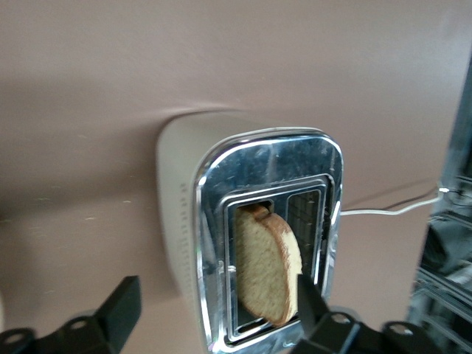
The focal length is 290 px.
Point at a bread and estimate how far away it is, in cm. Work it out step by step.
Location: (267, 269)
Edges: (266, 206), (271, 324)
Span in pixels = √((271 − 266)² + (324 − 206)²) = 118 px
Actual span ≈ 10.5 cm
Depth = focal length × actual span / span in pixels = 290 × 10.5 / 118 = 25.8 cm
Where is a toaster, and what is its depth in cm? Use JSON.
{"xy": [175, 193], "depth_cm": 27.3}
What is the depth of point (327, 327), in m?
0.10
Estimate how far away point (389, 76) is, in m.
0.50
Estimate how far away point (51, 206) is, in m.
0.34
